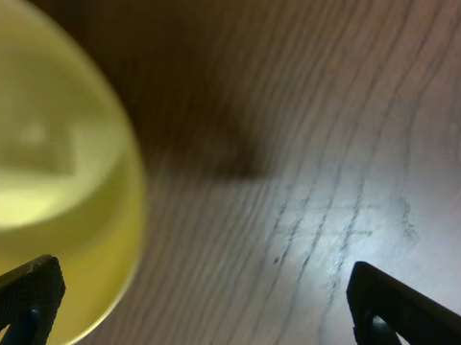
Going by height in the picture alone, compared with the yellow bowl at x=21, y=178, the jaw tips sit lower.
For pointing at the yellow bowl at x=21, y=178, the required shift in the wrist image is up.
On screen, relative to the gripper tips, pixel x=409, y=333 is lower.
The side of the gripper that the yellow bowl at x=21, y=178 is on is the left.
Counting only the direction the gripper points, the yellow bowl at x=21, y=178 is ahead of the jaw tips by 4.7 cm.
